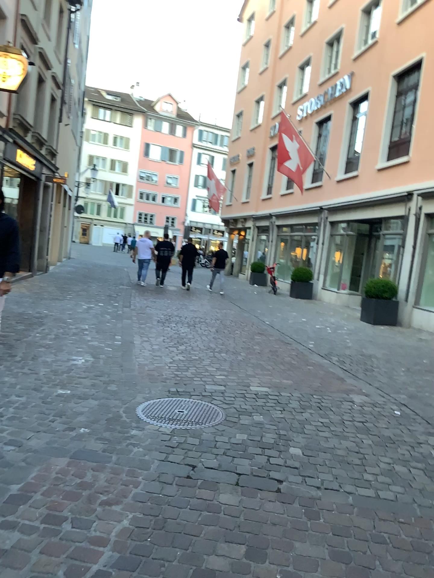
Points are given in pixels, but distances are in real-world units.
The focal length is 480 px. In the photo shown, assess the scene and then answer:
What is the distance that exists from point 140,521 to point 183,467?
64cm

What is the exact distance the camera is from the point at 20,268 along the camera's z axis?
14.7 ft

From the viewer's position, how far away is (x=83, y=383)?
428 cm

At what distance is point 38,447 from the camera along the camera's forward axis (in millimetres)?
3008

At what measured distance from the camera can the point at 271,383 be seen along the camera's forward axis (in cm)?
497

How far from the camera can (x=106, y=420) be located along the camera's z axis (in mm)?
3570

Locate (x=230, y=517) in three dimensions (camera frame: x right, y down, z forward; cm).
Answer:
(7, 117, 241)

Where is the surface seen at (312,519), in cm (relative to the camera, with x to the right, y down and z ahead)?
(49, 121, 247)

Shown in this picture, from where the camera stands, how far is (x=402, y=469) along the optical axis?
10.6 feet

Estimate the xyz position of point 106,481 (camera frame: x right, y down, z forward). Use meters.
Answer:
(-0.60, 1.09, 2.65)

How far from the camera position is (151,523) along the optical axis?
2.28 metres

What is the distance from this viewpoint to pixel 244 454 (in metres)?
3.19

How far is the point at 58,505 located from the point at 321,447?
188cm

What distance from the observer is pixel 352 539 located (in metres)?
2.33
